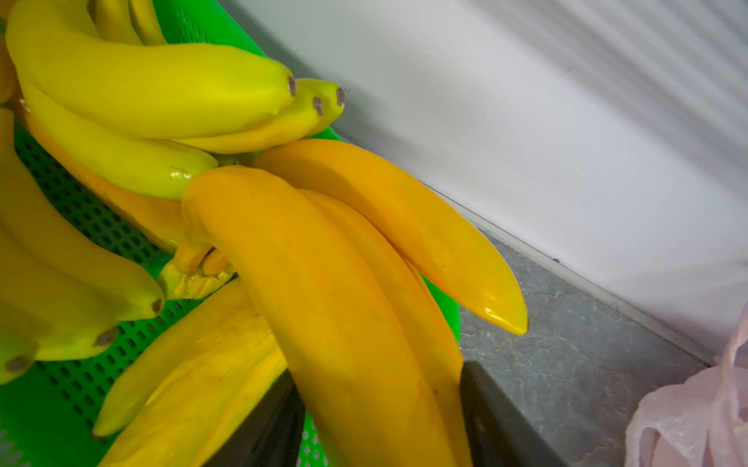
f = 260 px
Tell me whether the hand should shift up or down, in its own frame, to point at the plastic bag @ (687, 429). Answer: Move the gripper down.
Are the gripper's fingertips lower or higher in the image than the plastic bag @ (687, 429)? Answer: The gripper's fingertips are higher in the image.
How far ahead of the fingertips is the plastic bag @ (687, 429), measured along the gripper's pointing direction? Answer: That'd be 0.084 m.
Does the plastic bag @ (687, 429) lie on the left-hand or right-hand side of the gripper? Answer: Right, judging by the image.
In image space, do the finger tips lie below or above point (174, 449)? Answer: In the image, the finger tips are above point (174, 449).
